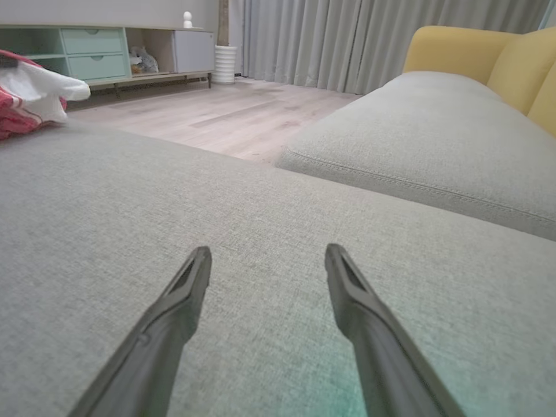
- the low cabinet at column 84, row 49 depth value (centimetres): 179
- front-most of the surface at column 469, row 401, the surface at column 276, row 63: surface at column 469, row 401
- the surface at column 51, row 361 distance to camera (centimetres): 10
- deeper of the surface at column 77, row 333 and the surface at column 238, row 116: surface at column 238, row 116
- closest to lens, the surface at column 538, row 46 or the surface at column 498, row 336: surface at column 498, row 336
